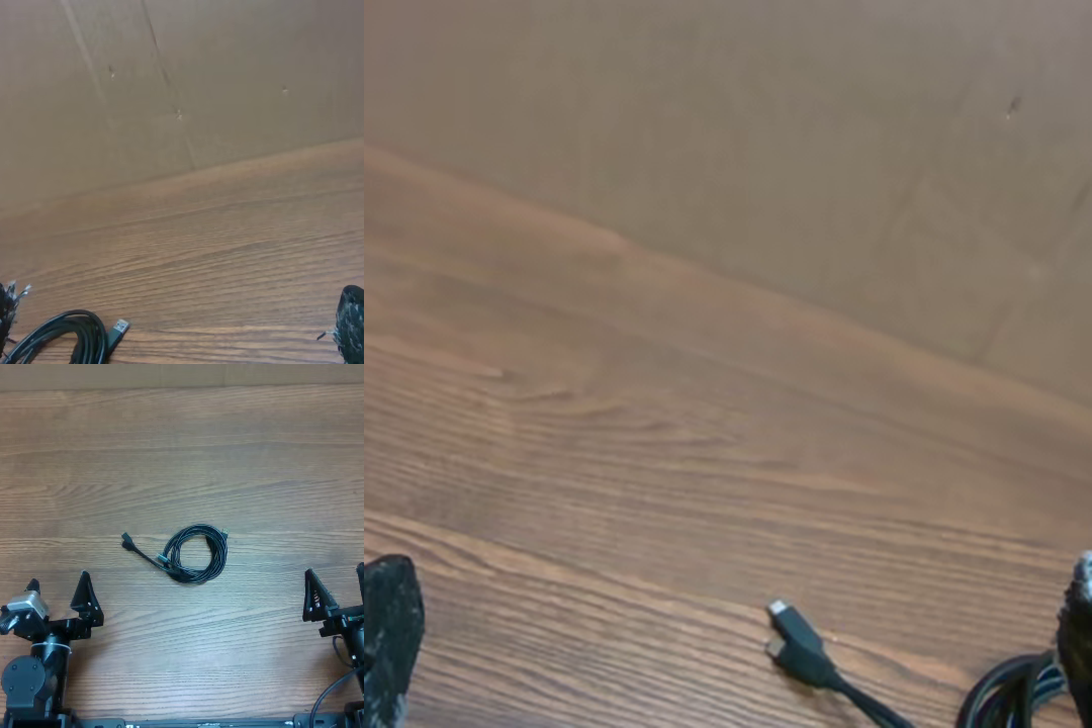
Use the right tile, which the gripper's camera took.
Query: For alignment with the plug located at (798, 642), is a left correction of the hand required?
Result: No.
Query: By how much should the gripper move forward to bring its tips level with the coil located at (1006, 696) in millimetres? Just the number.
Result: 136
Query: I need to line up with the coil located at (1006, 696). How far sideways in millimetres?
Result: 120 to the right
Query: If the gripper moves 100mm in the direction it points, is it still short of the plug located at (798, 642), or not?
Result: Yes.
